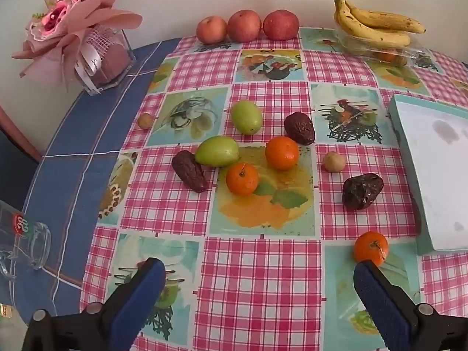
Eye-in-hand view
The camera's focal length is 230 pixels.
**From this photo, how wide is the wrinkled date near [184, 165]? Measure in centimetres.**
About 2.8 cm, judging by the image.

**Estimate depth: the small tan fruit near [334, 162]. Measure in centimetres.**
That's 24.1 cm.

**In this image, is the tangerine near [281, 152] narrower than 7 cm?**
Yes.

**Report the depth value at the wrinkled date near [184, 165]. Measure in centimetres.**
Depth: 24.7 cm.

